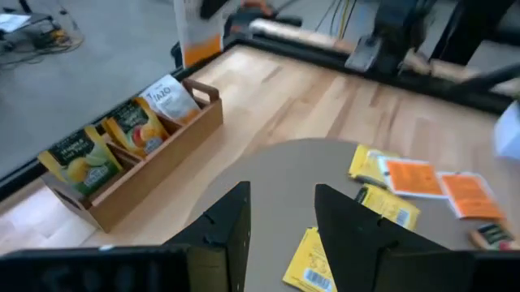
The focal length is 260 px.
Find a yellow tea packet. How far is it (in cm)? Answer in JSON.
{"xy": [80, 161], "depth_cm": 31.5}
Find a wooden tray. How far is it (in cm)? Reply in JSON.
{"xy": [101, 208], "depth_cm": 28.9}
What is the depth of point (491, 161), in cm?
41.1
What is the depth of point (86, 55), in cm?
236.4
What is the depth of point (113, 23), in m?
2.873
